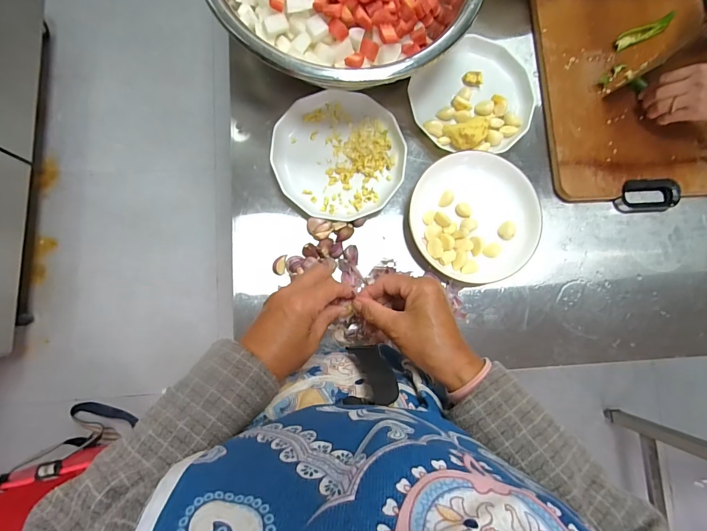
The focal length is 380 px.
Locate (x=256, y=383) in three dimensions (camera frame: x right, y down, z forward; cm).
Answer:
(-8.6, 10.4, 33.2)

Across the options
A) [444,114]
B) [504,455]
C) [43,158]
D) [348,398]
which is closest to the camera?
[504,455]

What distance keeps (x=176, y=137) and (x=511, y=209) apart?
121.7 cm

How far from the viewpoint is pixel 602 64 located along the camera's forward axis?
62.0cm

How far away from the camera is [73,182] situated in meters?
1.280

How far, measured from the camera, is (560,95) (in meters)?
0.609

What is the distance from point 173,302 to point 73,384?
0.395 metres

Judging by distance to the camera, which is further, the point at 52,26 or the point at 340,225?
the point at 52,26

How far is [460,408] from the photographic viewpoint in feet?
1.067

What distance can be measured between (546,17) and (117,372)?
1522 millimetres

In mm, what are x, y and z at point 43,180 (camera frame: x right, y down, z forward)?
(-1078, -295, 1307)

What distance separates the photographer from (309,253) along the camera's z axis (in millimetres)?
556

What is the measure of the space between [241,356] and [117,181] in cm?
126.6

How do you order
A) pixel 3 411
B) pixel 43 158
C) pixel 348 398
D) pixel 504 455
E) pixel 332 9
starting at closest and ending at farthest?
pixel 504 455
pixel 348 398
pixel 332 9
pixel 3 411
pixel 43 158

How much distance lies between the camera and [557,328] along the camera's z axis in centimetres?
58.6

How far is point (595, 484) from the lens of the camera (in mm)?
303

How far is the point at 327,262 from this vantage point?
55.3 centimetres

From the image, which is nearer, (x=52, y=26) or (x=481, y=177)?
(x=481, y=177)

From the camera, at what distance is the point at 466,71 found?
2.037 ft

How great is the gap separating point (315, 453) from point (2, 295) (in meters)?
1.272

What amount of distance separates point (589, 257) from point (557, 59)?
1.079 ft

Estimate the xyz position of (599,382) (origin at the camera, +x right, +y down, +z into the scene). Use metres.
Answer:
(0.910, 0.431, 1.387)

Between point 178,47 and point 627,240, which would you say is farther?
point 178,47
